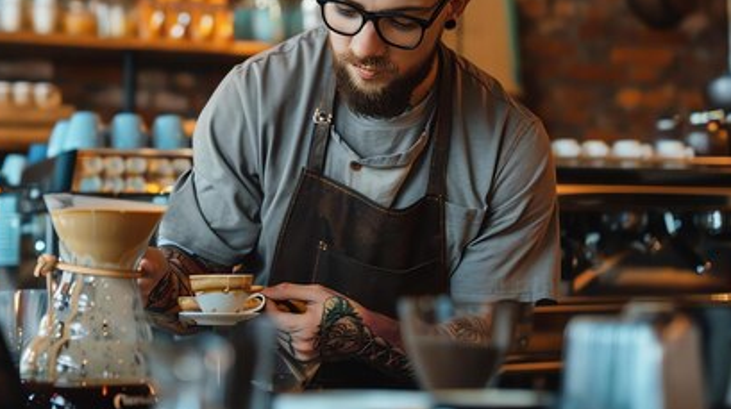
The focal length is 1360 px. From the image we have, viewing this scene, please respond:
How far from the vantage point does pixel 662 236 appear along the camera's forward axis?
4362 mm

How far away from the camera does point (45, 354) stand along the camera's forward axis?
4.93 ft

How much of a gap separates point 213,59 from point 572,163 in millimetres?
1743

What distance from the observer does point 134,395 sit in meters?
1.53

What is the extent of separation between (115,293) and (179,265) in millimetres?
806

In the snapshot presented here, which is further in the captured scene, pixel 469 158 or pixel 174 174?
pixel 174 174

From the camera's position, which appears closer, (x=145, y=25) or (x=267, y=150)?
(x=267, y=150)

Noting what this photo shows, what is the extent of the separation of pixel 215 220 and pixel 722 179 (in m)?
2.30

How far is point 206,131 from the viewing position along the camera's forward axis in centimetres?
251

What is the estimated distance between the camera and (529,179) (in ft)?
8.23

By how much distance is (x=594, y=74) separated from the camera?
19.8 ft

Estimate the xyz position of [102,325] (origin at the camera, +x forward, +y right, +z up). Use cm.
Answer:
(150, -29, -13)

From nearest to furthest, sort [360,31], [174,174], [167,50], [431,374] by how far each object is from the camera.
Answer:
[431,374]
[360,31]
[174,174]
[167,50]

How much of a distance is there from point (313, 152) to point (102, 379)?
3.46ft

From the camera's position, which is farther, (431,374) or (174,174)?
(174,174)

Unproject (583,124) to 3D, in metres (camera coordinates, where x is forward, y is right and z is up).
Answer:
(5.98, 0.95, 0.35)

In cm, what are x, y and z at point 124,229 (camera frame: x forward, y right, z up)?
(147, -26, -3)

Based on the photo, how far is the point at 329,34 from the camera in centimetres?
246

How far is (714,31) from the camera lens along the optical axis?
245 inches

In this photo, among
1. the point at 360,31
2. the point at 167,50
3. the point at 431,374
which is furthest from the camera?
the point at 167,50

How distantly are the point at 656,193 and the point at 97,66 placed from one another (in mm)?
2367

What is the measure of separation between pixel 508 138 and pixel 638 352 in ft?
4.76

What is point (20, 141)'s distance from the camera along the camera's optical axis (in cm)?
491
